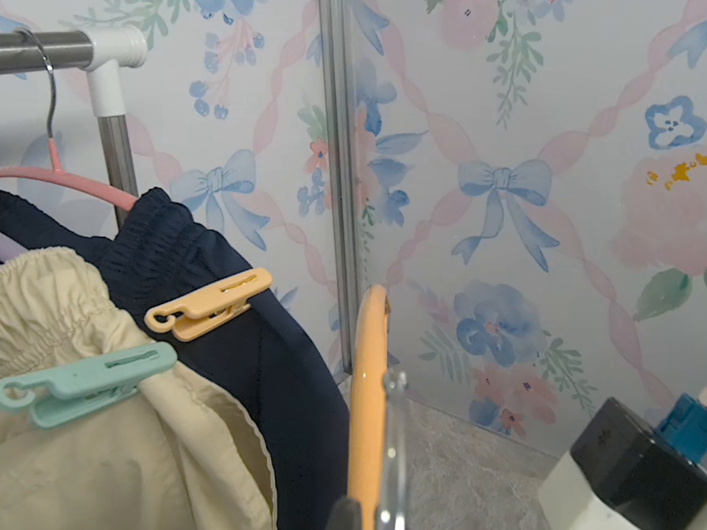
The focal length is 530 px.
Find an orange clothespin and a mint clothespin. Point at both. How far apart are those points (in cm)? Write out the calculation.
Orange clothespin: at (207, 301), depth ~ 26.6 cm
Mint clothespin: at (84, 388), depth ~ 20.8 cm
Difference across the image ~ 3.7 cm
Depth difference = 26.6 - 20.8 = 5.8 cm
Total distance = sqrt(difference across the image**2 + depth difference**2) = sqrt(3.7**2 + 5.8**2) = 6.9 cm
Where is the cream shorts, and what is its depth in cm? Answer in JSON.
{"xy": [25, 518], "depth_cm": 26.0}
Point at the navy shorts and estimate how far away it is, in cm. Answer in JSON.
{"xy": [274, 380], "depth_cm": 30.6}
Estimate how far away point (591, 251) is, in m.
0.719
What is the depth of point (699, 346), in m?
0.671
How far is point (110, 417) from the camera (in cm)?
25.4
